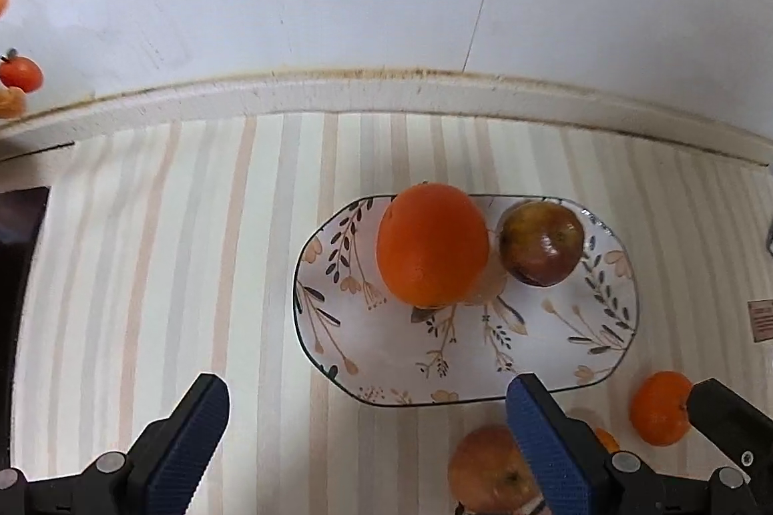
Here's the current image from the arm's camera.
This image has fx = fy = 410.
Looking at the large orange at pixel column 430, row 232, how wide is it?
[1] 3.4 centimetres [2] 5.0 centimetres [3] 10.5 centimetres [4] 7.2 centimetres
Answer: [4]
Camera distance of the flower-patterned plate?
[1] 42.1 centimetres [2] 20.0 centimetres [3] 29.0 centimetres
Answer: [3]
What's the distance from my viewpoint to the large orange at pixel column 430, row 232?
[1] 38.5 centimetres [2] 59.7 centimetres [3] 24.9 centimetres [4] 92.3 centimetres
Answer: [3]
